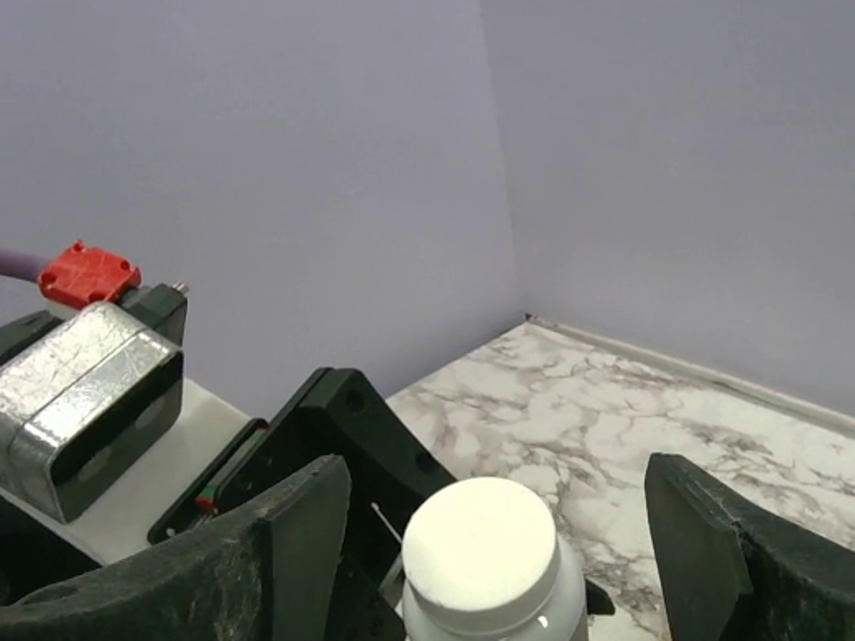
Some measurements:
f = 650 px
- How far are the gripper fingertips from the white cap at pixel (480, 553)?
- Roughly 2.3 centimeters.
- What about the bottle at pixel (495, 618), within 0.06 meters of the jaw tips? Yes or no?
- Yes.
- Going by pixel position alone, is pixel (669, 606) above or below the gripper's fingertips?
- Below.
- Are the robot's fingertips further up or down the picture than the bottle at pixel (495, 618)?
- Up.
